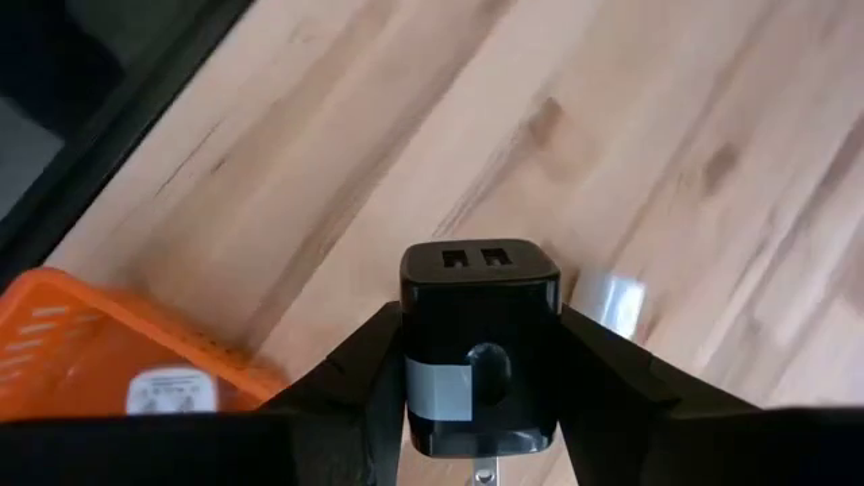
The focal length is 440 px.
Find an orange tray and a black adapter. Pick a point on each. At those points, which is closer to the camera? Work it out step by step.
Orange tray: at (85, 336), depth ≈ 18.5 cm
Black adapter: at (481, 284), depth ≈ 8.4 cm
Compare the depths: 8.4 < 18.5
Closer: black adapter
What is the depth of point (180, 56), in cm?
19.7
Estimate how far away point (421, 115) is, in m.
0.22
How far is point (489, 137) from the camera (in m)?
0.23
